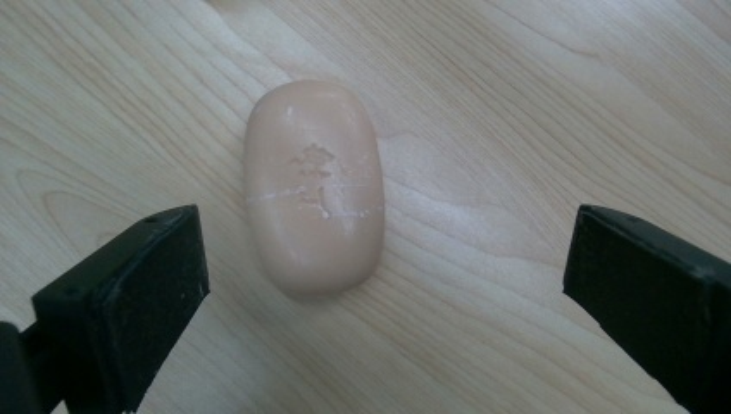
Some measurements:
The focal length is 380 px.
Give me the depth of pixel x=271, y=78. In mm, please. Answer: 174 mm
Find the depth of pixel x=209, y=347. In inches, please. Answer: 6.5 in
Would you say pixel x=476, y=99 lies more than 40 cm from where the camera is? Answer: no
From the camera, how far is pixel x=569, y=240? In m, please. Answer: 0.181 m
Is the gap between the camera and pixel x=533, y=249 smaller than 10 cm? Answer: no
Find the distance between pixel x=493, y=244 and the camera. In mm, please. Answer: 178 mm
